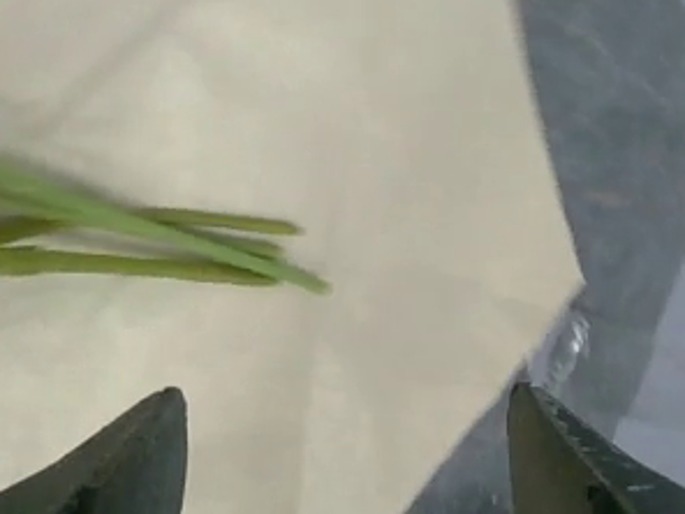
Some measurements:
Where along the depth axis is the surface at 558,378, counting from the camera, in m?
0.637 metres.

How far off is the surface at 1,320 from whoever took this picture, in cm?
26.2 centimetres.

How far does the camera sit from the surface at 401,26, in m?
0.377 metres.

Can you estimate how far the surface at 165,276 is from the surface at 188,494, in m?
0.098 metres.

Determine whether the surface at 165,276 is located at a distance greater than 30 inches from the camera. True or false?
False.

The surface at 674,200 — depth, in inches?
30.5 inches.

